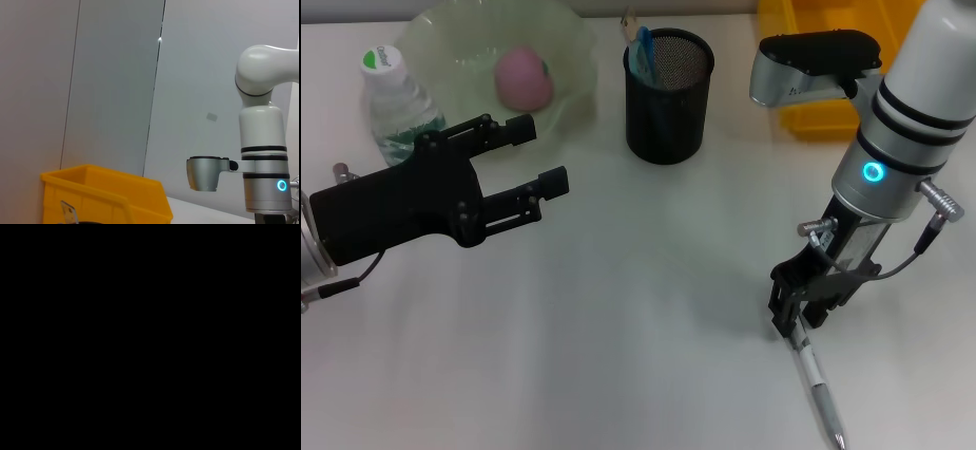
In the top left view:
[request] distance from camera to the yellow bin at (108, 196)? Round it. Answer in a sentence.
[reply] The camera sees the yellow bin at (108, 196) at a depth of 46 cm.
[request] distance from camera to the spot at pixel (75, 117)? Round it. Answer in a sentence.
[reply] The camera sees the spot at pixel (75, 117) at a depth of 59 cm.
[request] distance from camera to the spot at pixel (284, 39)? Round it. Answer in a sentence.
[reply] The camera sees the spot at pixel (284, 39) at a depth of 80 cm.
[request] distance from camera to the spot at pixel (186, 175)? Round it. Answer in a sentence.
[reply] The camera sees the spot at pixel (186, 175) at a depth of 90 cm.
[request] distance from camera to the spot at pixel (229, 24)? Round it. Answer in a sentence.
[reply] The camera sees the spot at pixel (229, 24) at a depth of 86 cm.
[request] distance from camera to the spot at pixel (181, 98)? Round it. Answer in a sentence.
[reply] The camera sees the spot at pixel (181, 98) at a depth of 91 cm.
